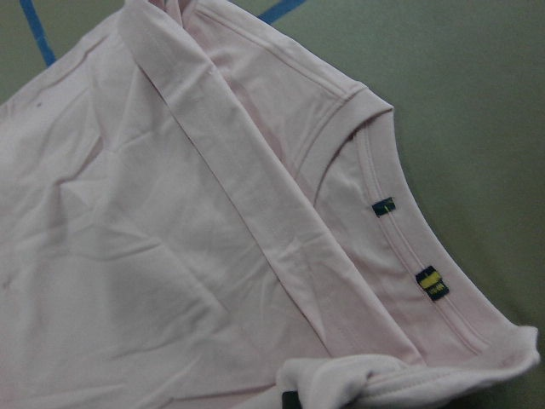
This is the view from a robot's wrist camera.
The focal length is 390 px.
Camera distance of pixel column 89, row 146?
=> 291 mm
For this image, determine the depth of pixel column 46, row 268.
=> 294 mm
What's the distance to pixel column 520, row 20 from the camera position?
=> 225 mm
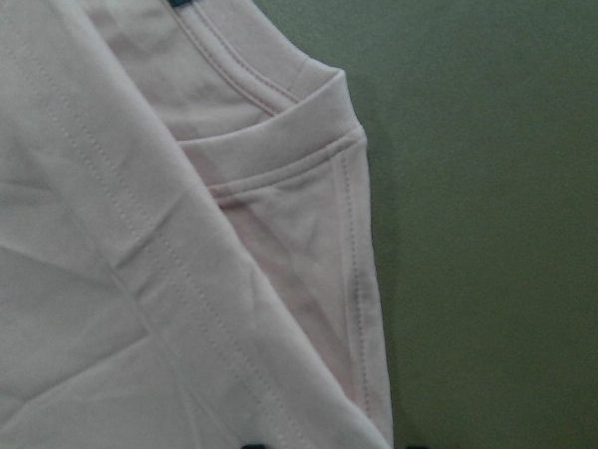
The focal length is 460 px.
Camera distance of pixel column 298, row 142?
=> 152 mm
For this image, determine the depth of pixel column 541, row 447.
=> 146 mm
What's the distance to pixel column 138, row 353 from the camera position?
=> 150 mm
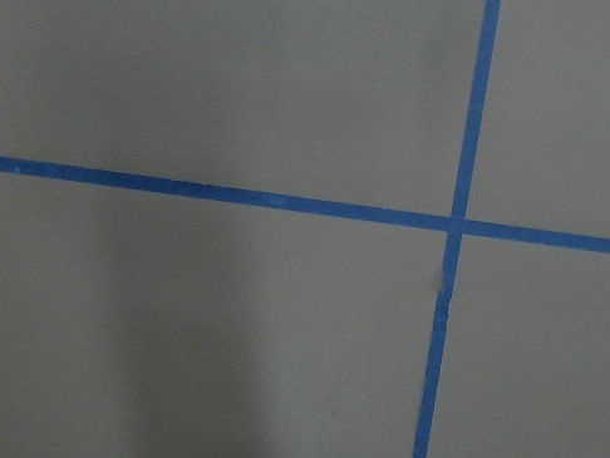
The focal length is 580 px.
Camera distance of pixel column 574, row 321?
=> 388 mm
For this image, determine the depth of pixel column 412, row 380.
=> 391 mm
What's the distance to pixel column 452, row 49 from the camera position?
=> 374 mm
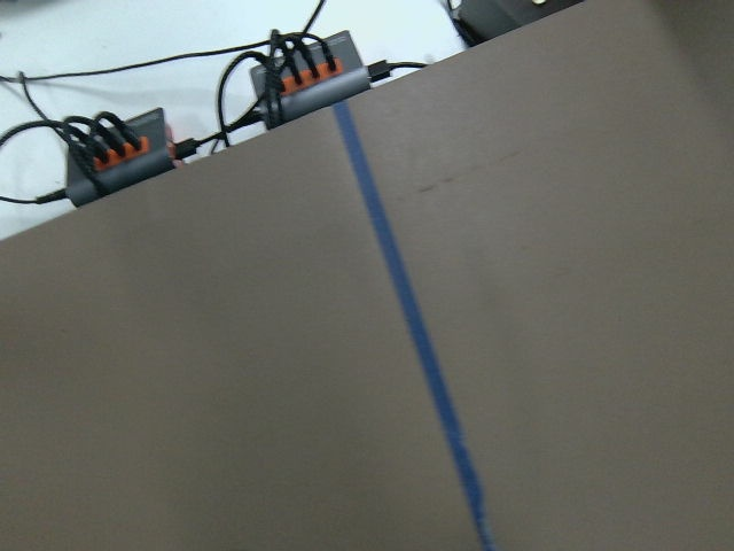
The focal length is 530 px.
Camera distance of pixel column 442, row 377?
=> 309 mm
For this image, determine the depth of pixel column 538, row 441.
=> 296 mm
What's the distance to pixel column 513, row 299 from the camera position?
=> 313 mm
